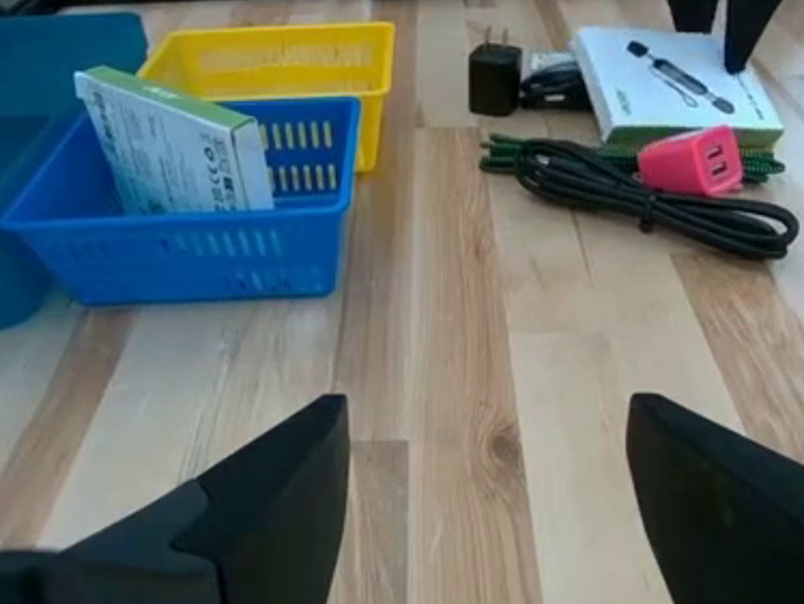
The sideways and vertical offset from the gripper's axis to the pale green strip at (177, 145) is 5 inches left and 1 inch up.
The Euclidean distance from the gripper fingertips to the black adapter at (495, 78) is 16 inches.
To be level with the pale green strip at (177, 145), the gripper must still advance 9 inches.
